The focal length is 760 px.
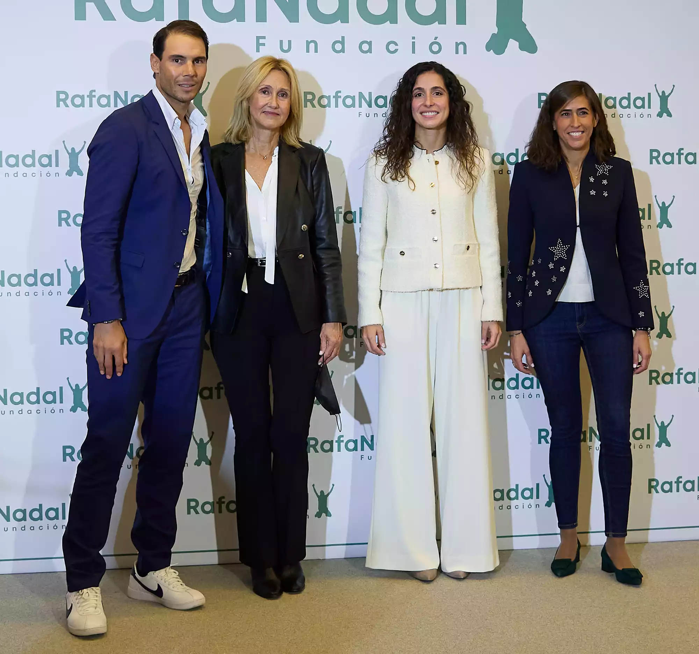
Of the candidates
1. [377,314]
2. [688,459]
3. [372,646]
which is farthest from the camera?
[688,459]

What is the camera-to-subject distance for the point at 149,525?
2.69 m

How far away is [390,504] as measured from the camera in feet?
9.50

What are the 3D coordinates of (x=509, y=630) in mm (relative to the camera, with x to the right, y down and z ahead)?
(524, 997, 2484)

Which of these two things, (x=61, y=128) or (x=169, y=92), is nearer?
(x=169, y=92)

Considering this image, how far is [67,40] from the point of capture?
2992mm

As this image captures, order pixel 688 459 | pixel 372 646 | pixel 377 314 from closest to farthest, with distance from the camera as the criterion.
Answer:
pixel 372 646 → pixel 377 314 → pixel 688 459

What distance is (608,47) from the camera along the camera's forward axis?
10.7 feet

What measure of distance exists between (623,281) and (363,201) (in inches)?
41.3

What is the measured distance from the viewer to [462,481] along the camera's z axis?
290 cm

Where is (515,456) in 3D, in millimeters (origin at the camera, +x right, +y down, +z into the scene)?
(729, 568, 3318)

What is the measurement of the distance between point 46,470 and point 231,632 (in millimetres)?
1124

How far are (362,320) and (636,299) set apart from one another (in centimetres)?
106

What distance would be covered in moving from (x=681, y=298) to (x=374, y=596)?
1.87m

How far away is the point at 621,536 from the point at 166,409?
1793 mm

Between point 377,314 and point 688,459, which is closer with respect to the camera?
point 377,314

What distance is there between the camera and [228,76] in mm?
3072

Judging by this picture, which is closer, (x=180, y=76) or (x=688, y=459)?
(x=180, y=76)

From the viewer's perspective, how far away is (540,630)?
2480 mm

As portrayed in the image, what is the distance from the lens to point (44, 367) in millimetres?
3072

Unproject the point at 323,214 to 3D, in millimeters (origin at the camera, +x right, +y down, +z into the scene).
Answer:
(-98, -416, 2803)

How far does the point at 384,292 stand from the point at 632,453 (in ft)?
4.67

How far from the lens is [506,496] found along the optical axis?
131 inches
